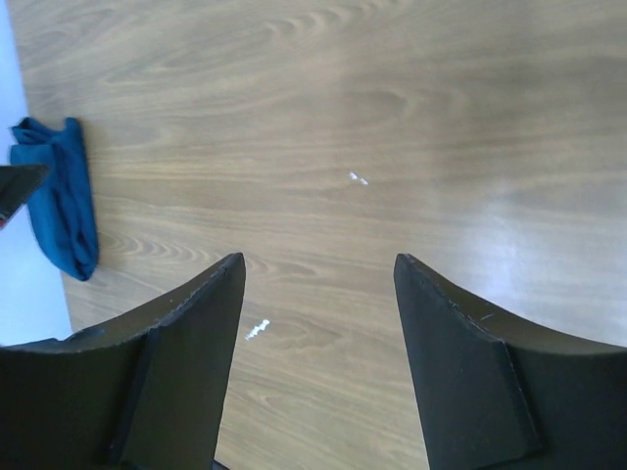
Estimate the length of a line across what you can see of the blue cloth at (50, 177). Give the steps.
Actual size ≈ 22.2 cm
Endpoints: (43, 125), (64, 270)
Apparent size = √((64 − 43)² + (270 − 125)²) = 147 px
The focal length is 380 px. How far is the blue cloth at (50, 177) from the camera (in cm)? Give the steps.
Depth = focal length × actual size ÷ apparent size = 380 × 22.2 ÷ 147 = 57.4 cm
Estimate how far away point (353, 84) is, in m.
0.298
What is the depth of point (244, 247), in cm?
39.1
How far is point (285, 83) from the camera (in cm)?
33.2
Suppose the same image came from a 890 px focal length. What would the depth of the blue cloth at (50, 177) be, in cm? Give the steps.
Depth = focal length × actual size ÷ apparent size = 890 × 22.2 ÷ 147 = 134.4 cm
